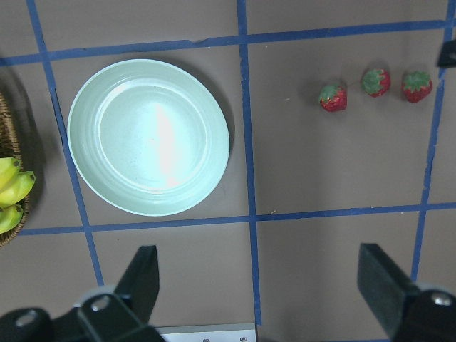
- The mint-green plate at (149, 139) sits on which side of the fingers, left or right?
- Left.
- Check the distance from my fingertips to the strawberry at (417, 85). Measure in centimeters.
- Approximately 32.6 cm.
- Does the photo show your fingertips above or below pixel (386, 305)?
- Above.
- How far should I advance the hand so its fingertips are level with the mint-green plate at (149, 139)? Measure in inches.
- Approximately 10.7 in.
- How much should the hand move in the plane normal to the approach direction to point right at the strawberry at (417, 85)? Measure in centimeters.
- Right by 19.2 cm and up by 8.8 cm.
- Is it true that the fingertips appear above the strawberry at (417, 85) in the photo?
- No.
